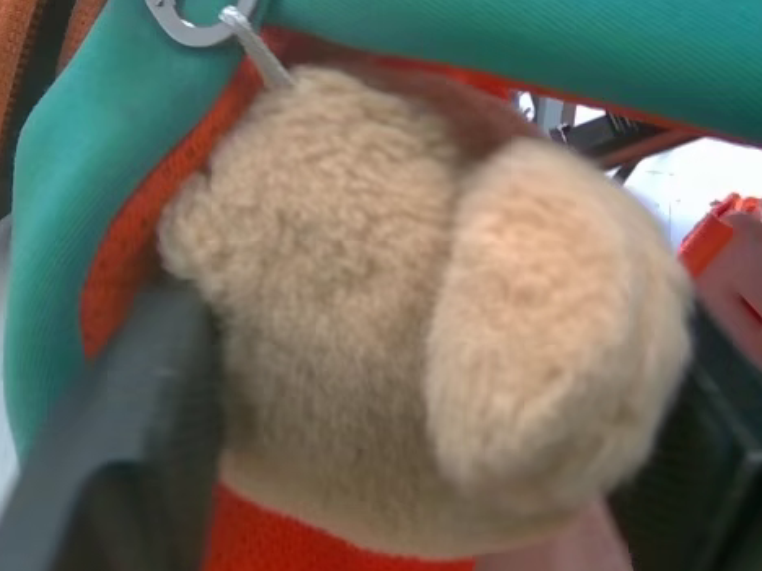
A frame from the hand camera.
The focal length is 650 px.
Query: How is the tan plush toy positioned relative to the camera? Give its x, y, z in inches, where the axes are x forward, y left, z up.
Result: 2.8, -0.5, -0.4
